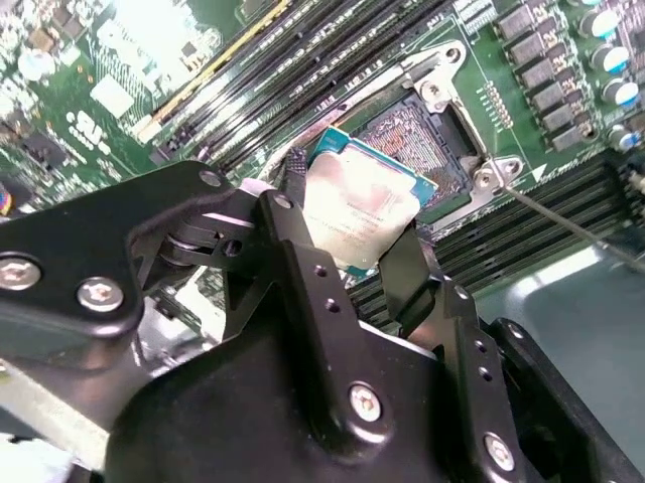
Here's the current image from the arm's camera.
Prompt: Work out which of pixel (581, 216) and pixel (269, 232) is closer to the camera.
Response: pixel (269, 232)

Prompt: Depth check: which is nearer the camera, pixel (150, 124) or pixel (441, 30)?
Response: pixel (441, 30)

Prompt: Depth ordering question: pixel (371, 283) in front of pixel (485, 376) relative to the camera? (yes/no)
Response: No.

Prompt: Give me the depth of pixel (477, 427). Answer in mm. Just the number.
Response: 68

